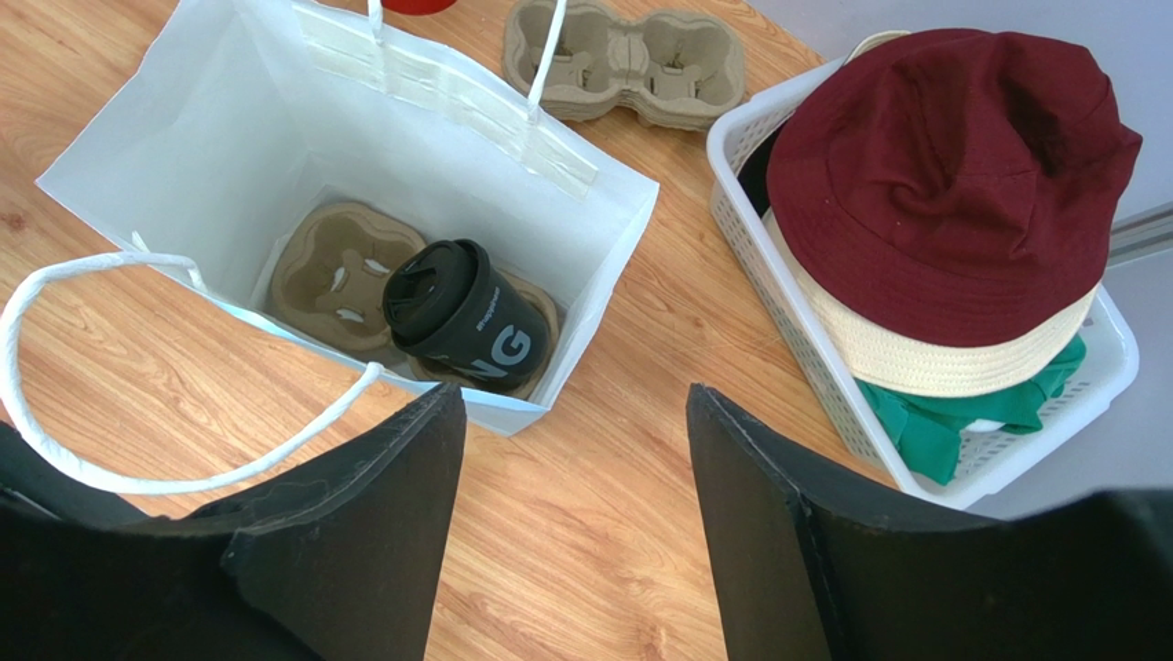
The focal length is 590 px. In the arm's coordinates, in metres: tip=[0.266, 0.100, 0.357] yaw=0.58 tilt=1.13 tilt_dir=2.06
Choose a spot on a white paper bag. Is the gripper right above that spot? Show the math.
White paper bag: at (291, 109)
Going straight down, the gripper lands at: (494, 448)
Offset right in the picture ≈ -0.133 m
Offset up in the picture ≈ 0.182 m
Picture right, in the arm's axes = (cos(yaw), sin(yaw)) = (cos(0.58), sin(0.58)) = (0.836, 0.548)
Picture up, in the arm's axes = (-sin(yaw), cos(yaw)) = (-0.548, 0.836)
Move = offset right × picture right + offset up × picture up = -0.133 × (0.836, 0.548) + 0.182 × (-0.548, 0.836) = (-0.211, 0.079) m
Target = tip + move = (0.266, 0.100) + (-0.211, 0.079) = (0.055, 0.179) m
Length of the move = √((-0.211)² + 0.079²) = 0.225 m
Lined up (within 0.02 m)? 0.225 ≥ 0.02, so no
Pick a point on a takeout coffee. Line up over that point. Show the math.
Takeout coffee: at (461, 320)
Going straight down, the gripper lands at: (494, 448)
Offset right in the picture ≈ -0.031 m
Offset up in the picture ≈ 0.075 m
Picture right, in the arm's axes = (cos(yaw), sin(yaw)) = (cos(0.58), sin(0.58)) = (0.836, 0.548)
Picture up, in the arm's axes = (-sin(yaw), cos(yaw)) = (-0.548, 0.836)
Move = offset right × picture right + offset up × picture up = -0.031 × (0.836, 0.548) + 0.075 × (-0.548, 0.836) = (-0.067, 0.046) m
Target = tip + move = (0.266, 0.100) + (-0.067, 0.046) = (0.199, 0.146) m
Length of the move = √((-0.067)² + 0.046²) = 0.081 m
Lined up before moving (within 0.02 m)? 0.081 ≥ 0.02, so no
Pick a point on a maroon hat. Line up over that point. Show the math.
Maroon hat: at (954, 154)
Going straight down, the gripper lands at: (494, 448)
Offset right in the picture ≈ 0.261 m
Offset up in the picture ≈ 0.171 m
Picture right, in the arm's axes = (cos(yaw), sin(yaw)) = (cos(0.58), sin(0.58)) = (0.836, 0.548)
Picture up, in the arm's axes = (-sin(yaw), cos(yaw)) = (-0.548, 0.836)
Move = offset right × picture right + offset up × picture up = 0.261 × (0.836, 0.548) + 0.171 × (-0.548, 0.836) = (0.124, 0.286) m
Target = tip + move = (0.266, 0.100) + (0.124, 0.286) = (0.390, 0.386) m
Length of the move = √(0.124² + 0.286²) = 0.312 m
Lined up before moving (within 0.02 m)? 0.312 ≥ 0.02, so no
